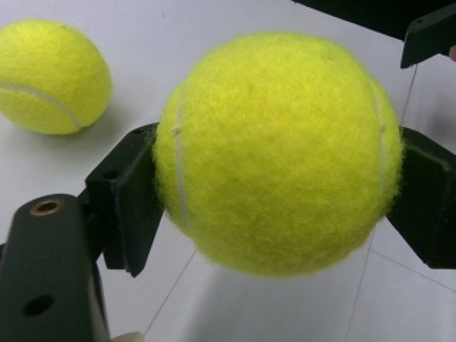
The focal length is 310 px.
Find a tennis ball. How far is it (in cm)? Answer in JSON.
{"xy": [43, 67], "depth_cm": 16.0}
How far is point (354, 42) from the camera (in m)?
0.320
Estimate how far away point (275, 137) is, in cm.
6.9
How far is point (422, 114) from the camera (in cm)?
27.0
